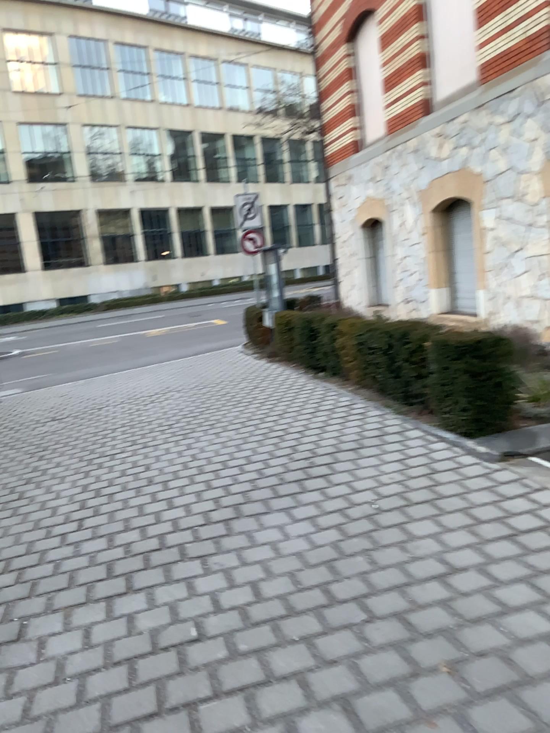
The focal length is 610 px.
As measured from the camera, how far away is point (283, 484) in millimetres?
4238

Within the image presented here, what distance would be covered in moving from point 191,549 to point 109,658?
0.95 metres

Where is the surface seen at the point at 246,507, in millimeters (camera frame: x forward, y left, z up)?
(3924, 176, -956)

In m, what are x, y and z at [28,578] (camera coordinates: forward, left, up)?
(3.32, 1.33, -1.20)

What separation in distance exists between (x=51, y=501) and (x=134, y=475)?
642mm

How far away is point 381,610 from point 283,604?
44 centimetres

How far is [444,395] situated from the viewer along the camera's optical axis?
4.70m

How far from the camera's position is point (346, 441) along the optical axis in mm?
4988

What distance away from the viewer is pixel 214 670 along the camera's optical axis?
2312mm

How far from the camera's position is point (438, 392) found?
186 inches

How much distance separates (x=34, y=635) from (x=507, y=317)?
13.1ft

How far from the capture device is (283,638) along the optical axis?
8.05 ft

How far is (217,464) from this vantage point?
190 inches

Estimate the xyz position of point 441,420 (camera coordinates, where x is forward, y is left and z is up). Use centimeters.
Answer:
(488, -134, -50)

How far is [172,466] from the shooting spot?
4.89 metres

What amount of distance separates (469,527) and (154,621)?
65.8 inches

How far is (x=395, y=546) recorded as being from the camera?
10.2ft

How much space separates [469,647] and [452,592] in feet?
1.27
